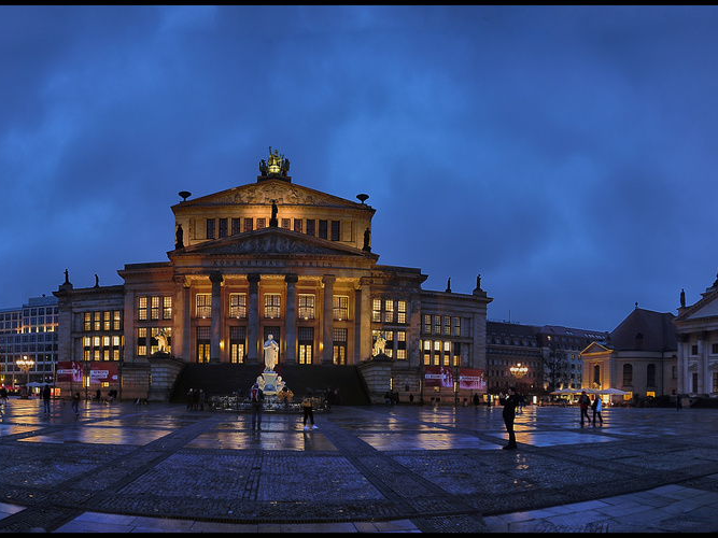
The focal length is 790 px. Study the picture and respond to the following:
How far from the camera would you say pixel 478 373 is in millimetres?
62974

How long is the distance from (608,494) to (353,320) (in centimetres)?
5752

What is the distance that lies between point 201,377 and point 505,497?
47.5 m

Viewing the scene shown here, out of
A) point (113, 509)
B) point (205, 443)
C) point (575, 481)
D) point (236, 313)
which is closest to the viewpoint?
point (113, 509)

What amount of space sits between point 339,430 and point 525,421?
589 inches

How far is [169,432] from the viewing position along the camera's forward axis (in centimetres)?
2611

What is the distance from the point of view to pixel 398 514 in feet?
40.5

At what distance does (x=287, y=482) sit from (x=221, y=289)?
5514 centimetres

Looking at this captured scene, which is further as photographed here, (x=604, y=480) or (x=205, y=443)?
(x=205, y=443)

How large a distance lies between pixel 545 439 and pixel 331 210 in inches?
2137

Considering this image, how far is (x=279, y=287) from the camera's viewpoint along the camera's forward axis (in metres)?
71.7

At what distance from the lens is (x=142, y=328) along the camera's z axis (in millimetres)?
73869

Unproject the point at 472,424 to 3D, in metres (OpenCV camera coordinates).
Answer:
(4.80, 6.77, 35.02)

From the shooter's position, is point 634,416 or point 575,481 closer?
point 575,481

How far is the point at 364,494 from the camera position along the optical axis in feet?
45.9

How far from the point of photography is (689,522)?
1234 cm

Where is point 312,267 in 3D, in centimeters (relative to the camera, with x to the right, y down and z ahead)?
(-416, -14, 6817)

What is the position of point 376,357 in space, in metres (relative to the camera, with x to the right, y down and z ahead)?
(1.17, 6.88, 61.50)

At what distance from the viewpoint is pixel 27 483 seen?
1401cm

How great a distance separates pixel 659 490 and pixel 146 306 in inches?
2524

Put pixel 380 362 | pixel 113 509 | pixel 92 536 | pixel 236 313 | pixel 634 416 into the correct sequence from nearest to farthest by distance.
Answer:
1. pixel 92 536
2. pixel 113 509
3. pixel 634 416
4. pixel 380 362
5. pixel 236 313

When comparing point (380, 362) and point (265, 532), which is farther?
point (380, 362)

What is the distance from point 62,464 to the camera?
16858mm
